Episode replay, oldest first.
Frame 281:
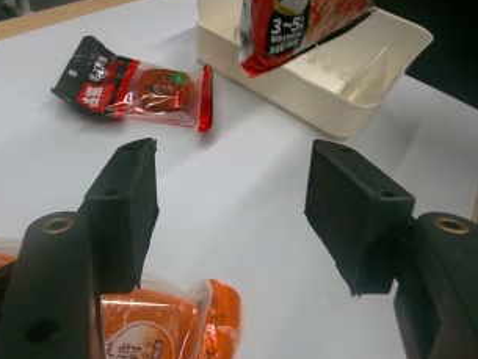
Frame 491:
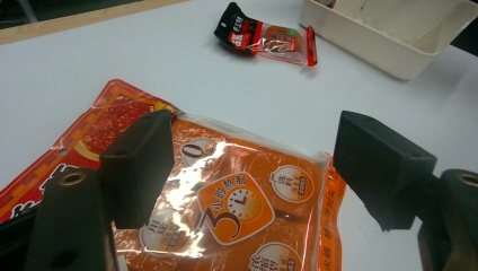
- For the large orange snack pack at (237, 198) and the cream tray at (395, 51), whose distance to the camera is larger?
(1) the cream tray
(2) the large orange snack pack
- (1)
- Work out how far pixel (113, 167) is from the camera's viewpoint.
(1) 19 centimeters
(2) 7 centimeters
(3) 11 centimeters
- (2)
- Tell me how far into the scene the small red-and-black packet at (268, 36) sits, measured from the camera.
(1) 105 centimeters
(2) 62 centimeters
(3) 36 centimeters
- (3)
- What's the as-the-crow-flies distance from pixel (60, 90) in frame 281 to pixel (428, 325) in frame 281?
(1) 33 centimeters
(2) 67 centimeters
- (1)
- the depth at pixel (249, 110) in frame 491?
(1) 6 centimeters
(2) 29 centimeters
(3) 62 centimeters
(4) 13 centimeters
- (2)
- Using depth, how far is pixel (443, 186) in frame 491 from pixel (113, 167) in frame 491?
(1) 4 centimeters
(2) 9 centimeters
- (2)
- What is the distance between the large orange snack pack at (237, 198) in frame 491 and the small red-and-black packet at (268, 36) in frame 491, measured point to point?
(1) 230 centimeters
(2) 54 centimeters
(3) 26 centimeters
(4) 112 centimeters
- (3)
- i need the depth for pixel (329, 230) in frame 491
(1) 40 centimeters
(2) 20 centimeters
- (2)
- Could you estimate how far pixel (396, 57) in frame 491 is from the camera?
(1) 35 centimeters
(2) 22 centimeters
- (1)
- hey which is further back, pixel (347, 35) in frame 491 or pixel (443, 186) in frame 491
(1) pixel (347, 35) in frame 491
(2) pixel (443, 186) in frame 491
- (1)
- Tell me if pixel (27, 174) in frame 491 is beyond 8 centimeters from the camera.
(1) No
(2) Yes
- (2)
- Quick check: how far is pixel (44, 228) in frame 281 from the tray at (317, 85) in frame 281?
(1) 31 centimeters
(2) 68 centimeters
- (1)
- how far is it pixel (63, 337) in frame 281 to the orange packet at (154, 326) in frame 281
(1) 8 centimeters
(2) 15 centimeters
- (2)
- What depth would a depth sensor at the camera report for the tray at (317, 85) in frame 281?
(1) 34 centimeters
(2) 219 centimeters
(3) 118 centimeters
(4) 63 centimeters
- (1)
